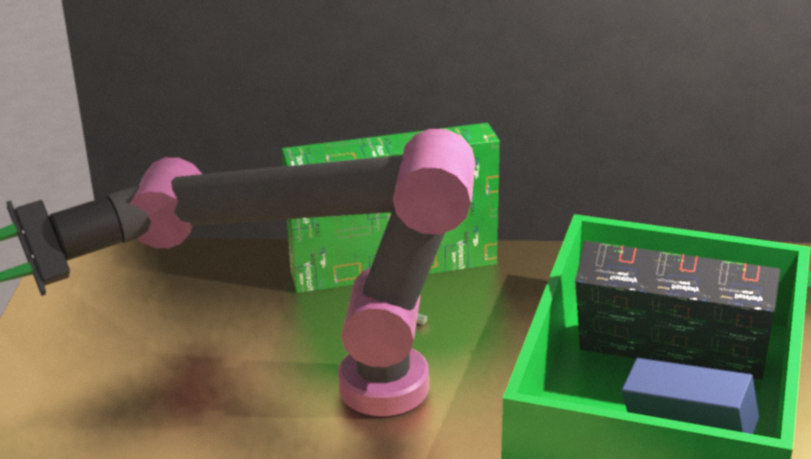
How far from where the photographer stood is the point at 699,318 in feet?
4.971

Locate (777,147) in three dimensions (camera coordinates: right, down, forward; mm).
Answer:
(604, -133, 2112)

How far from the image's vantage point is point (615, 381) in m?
1.598

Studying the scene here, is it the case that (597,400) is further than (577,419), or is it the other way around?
(597,400)

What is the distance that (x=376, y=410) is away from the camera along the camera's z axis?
1544 mm

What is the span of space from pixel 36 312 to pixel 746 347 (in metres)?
0.927

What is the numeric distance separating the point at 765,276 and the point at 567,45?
0.666 meters

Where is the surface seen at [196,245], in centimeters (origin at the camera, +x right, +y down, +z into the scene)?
(-30.5, 2.3, 189.3)

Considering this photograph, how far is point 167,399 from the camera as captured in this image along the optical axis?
1.587 meters

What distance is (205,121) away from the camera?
213.2cm

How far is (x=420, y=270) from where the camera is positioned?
57.86 inches

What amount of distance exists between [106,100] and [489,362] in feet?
2.798

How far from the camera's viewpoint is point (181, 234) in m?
1.646

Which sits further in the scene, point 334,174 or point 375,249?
point 375,249

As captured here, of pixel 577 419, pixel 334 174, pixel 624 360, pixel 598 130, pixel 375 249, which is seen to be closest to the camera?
pixel 577 419

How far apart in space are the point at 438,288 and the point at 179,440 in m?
0.440

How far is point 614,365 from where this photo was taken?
1.624 m

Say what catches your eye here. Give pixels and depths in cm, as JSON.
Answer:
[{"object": "block", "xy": [691, 395], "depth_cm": 137.9}]
